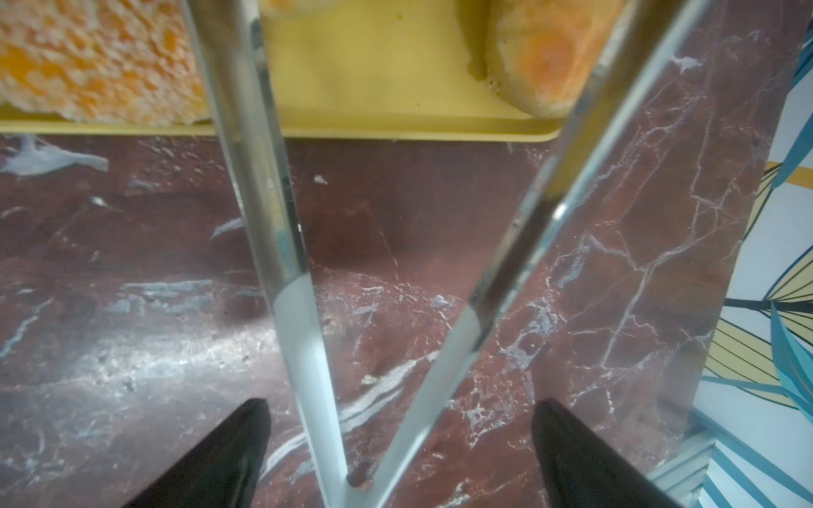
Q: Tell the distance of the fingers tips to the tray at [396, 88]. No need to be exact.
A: 0.12 meters
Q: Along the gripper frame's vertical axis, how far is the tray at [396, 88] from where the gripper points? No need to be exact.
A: 0.09 meters up
